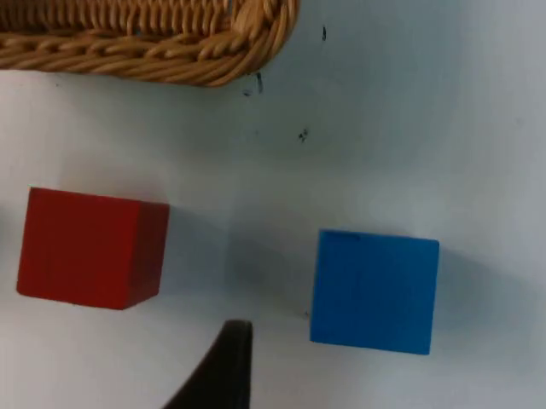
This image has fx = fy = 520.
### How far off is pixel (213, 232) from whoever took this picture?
Its depth is about 0.273 metres.

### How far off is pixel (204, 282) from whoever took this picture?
Its depth is about 0.272 metres.

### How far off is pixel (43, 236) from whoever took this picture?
Its depth is about 0.227 metres.

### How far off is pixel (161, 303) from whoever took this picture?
Its depth is about 0.274 metres.

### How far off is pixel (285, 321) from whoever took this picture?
Its depth is about 0.269 metres.

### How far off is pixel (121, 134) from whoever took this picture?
Its depth is about 0.278 metres.

